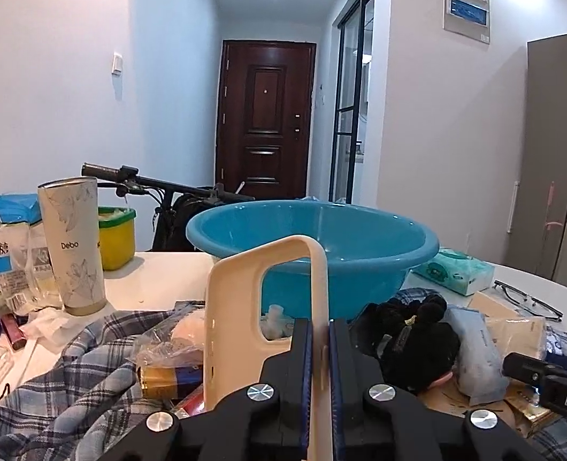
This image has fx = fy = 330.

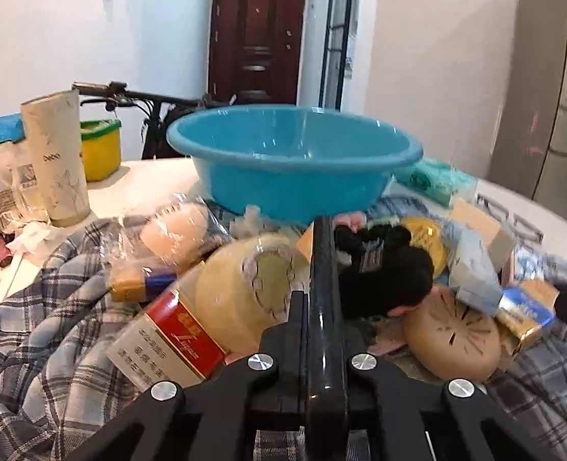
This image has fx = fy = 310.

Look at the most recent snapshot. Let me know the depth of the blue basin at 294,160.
10.7 inches
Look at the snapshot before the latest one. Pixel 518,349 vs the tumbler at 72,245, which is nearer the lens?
Pixel 518,349
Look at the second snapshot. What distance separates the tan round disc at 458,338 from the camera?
6.5 inches
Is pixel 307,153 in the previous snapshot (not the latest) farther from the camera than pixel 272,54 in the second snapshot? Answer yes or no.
Yes
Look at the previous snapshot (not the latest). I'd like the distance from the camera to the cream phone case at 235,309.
5.9 inches
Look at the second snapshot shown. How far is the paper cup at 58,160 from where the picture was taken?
11.7 inches
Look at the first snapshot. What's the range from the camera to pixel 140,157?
62.9 inches
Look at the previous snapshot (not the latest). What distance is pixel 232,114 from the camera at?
155.6 inches
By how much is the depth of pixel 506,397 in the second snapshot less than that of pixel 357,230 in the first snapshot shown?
15.8 inches
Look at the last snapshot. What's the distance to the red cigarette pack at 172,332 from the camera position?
6.7 inches
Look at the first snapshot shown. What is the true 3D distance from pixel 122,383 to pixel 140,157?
62.2 inches
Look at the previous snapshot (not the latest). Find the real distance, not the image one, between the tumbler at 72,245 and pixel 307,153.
156.5 inches
